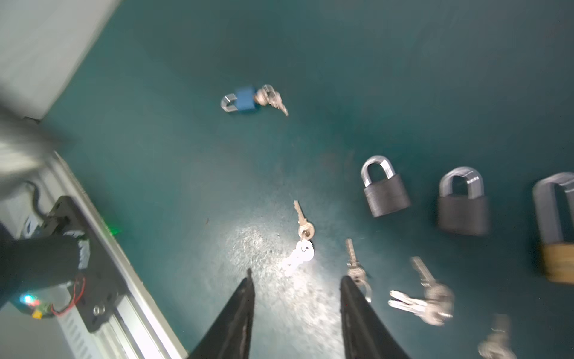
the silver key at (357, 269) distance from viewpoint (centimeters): 19.1
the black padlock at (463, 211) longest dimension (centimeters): 5.5
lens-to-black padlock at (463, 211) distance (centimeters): 16.7
